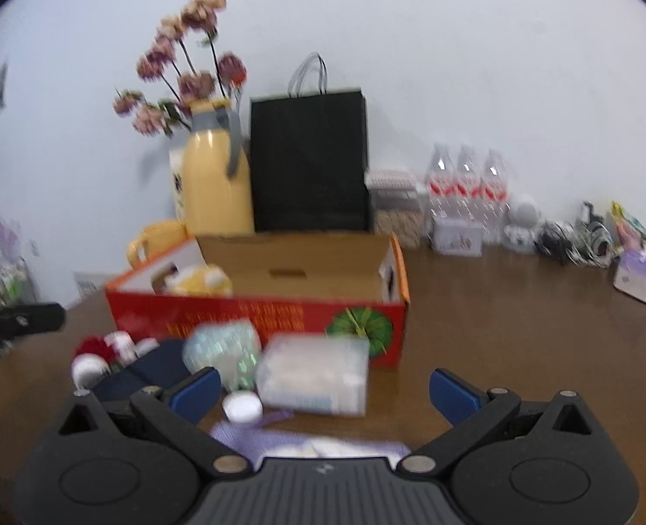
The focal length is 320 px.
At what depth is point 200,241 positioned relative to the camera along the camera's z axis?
1.695ft

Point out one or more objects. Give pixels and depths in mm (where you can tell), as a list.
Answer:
- clear plastic pack [317, 372]
- small white lid [242, 406]: 227 mm
- shiny greenish packet [222, 350]: 235 mm
- tissue box [638, 277]
- purple pouch [300, 443]: 199 mm

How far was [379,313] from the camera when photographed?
0.262m

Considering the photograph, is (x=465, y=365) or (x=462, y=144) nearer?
(x=465, y=365)

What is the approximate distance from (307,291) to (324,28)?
2.101 ft

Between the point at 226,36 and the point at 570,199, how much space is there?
98.1cm

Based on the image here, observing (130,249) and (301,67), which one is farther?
(301,67)

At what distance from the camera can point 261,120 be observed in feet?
2.127

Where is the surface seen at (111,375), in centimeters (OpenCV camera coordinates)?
(-19.1, 9.6, 22.9)

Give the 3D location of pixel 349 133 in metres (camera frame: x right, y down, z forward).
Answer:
(0.051, -0.258, 0.605)

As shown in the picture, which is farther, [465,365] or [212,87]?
[212,87]

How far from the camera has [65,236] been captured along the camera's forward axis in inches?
41.52

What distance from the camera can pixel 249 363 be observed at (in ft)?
0.789

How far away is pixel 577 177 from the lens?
0.595 m

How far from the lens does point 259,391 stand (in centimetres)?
23.2

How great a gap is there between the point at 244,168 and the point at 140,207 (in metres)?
0.549

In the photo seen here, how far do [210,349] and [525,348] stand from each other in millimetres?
321

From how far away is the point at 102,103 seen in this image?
0.821 m
